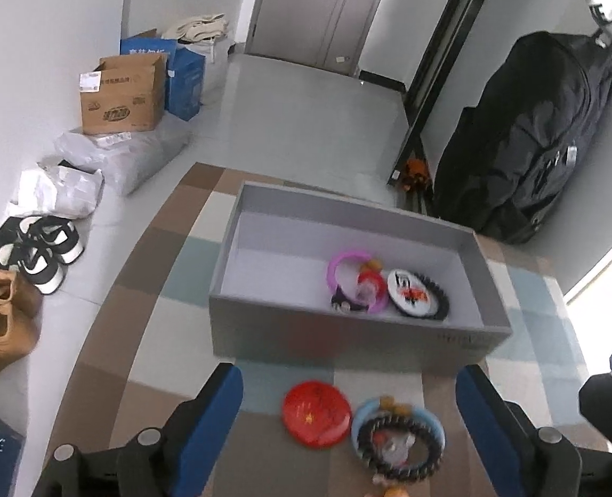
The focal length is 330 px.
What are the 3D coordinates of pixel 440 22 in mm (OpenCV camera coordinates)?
(761, -1446, 1568)

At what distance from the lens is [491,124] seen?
0.454 meters

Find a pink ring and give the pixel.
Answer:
(346,269)

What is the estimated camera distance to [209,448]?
7.5cm

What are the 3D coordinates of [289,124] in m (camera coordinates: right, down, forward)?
(-0.082, -0.546, 1.381)

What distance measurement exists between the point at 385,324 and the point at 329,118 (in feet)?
5.014

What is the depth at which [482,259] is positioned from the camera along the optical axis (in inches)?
8.51

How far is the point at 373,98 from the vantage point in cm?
193.0

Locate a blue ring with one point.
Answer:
(399, 442)

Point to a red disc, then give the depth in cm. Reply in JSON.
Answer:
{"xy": [316, 413], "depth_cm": 17.0}

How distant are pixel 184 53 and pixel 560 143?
123.0cm

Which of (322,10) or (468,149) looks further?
(322,10)

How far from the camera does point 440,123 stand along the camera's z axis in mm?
1166

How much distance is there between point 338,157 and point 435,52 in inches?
48.54

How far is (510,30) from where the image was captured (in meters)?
0.689

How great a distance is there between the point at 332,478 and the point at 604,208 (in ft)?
1.650

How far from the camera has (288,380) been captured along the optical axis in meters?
0.187

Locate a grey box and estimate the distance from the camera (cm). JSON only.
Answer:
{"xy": [359, 336], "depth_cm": 16.8}

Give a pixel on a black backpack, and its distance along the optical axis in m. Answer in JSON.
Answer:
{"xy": [524, 147], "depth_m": 0.398}

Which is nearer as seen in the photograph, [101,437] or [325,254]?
[101,437]

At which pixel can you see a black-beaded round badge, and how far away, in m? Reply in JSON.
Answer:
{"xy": [418, 293], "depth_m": 0.241}

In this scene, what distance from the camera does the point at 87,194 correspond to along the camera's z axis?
0.782 m

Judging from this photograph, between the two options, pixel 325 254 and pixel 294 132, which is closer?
pixel 325 254
